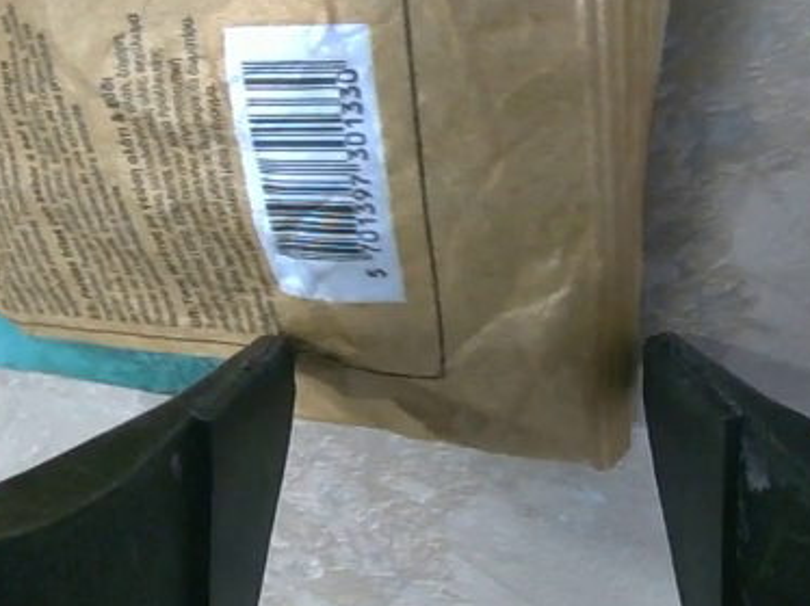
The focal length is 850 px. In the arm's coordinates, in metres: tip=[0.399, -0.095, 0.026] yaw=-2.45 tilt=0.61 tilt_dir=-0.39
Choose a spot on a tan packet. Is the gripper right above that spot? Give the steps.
Tan packet: pixel (187, 42)
Where the gripper would land: (467, 350)
Error right in the image ≈ -0.036 m
Error up in the image ≈ 0.053 m
Image right, in the arm's axes = (cos(yaw), sin(yaw)) = (cos(-2.45), sin(-2.45)) = (-0.770, -0.638)
Image up, in the arm's axes = (-sin(yaw), cos(yaw)) = (0.638, -0.770)
Move = error right × image right + error up × image up = -0.036 × (-0.770, -0.638) + 0.053 × (0.638, -0.770) = (0.062, -0.018) m
Goal = tip + move = (0.399, -0.095) + (0.062, -0.018) = (0.461, -0.113) m
Distance to move = √(0.062² + (-0.018)²) = 0.065 m
Lined up (within 0.02 m)? 0.065 ≥ 0.02, so no
